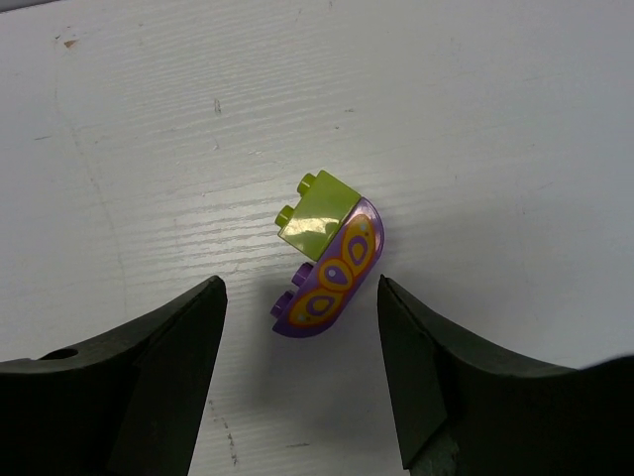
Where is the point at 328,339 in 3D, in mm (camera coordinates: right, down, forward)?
(5, 45, 183)

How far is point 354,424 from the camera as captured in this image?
0.596 ft

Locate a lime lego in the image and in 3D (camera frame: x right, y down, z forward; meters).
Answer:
(317,208), at (0.000, -0.014, 0.152)

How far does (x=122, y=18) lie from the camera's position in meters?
0.189

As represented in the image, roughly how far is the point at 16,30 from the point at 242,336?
0.617ft

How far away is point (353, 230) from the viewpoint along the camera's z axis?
0.495 feet

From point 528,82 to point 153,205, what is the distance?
188 mm

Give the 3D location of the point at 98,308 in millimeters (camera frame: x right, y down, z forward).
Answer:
(-107, 32, 188)

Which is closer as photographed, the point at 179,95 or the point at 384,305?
the point at 384,305

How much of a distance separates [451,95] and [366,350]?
0.415 feet

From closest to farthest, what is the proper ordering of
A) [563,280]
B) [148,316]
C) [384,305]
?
[148,316], [384,305], [563,280]

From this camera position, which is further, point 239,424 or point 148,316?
point 239,424

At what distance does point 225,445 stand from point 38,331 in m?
0.108

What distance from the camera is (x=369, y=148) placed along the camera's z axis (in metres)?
0.184

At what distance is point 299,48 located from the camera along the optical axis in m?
0.186

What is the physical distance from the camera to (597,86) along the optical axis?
0.180 metres

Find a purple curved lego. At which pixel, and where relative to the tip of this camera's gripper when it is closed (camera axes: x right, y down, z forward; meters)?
(332,277), offset (0.012, -0.004, 0.002)

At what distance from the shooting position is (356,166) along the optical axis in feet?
0.602

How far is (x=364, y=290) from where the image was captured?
18.3 cm
